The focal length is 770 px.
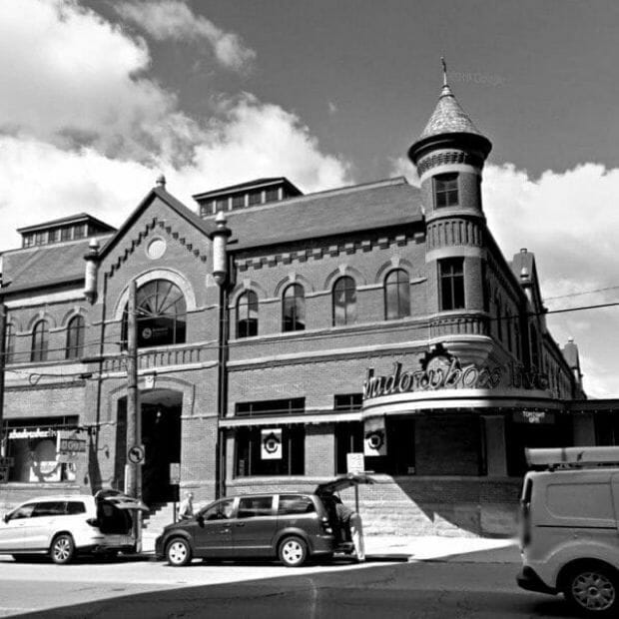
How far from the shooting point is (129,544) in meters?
19.3

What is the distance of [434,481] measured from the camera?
23.9 metres

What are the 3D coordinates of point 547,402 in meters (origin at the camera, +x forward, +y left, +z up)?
(22.98, -7.12, -2.79)

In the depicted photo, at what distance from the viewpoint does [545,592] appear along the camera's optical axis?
10320mm

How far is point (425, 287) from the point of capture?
25.4m

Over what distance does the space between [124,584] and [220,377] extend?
14.9m

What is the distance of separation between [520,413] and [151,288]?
599 inches

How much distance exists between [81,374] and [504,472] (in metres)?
16.8

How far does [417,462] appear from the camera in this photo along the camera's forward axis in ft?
80.2

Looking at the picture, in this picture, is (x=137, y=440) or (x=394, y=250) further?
(x=394, y=250)

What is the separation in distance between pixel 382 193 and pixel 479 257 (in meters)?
6.13

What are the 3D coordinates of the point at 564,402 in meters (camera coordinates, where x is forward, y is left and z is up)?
(23.78, -7.89, -2.89)

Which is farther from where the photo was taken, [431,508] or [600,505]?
[431,508]

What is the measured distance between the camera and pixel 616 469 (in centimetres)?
1045

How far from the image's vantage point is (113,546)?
61.7 ft

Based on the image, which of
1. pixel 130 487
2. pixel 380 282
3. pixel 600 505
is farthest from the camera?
pixel 380 282

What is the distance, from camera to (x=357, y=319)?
26.4 meters

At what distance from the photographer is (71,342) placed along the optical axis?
3231 centimetres

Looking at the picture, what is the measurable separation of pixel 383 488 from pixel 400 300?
6.26 m

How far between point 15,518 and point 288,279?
1254cm

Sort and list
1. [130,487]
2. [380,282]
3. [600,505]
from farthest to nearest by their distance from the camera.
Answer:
[380,282] > [130,487] > [600,505]

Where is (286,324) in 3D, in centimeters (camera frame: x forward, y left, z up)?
(2770, 85, -56)

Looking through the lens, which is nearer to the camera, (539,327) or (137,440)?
(137,440)
